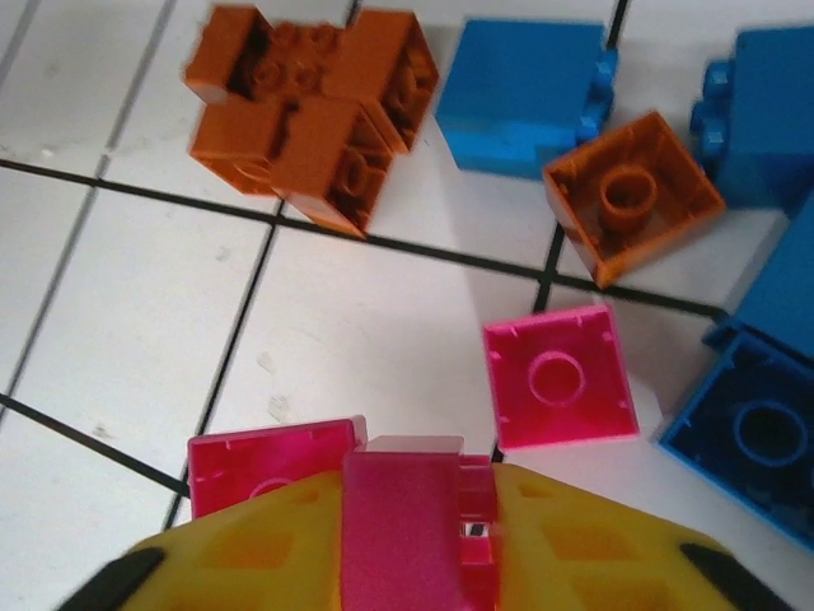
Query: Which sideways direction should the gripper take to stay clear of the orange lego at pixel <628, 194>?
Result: left
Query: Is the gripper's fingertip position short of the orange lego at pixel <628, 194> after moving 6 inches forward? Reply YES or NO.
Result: NO
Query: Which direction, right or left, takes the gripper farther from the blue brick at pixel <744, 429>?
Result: left
